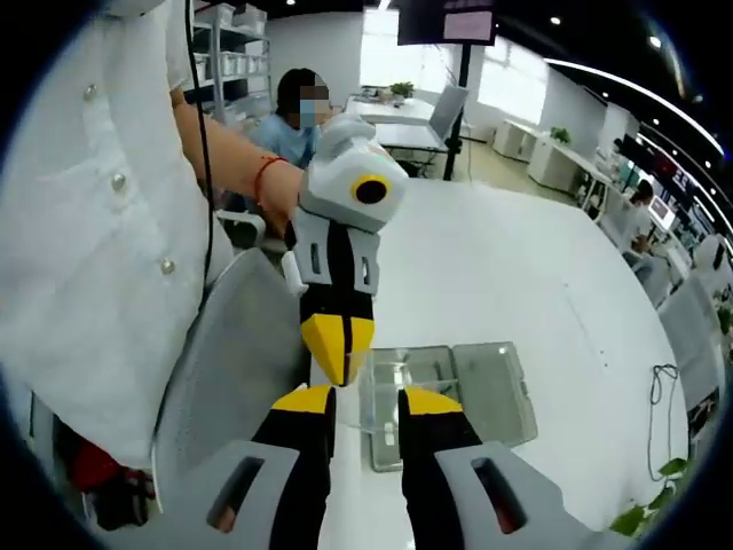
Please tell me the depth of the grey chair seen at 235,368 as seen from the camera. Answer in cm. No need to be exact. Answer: approx. 24cm
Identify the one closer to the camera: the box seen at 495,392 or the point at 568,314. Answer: the box seen at 495,392
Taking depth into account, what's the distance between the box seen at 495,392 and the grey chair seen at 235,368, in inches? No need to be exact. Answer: approx. 13in
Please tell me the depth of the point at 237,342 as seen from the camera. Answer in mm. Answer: approx. 249mm
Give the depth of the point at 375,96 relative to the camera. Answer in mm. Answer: approx. 2453mm
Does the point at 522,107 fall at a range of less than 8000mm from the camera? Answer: yes
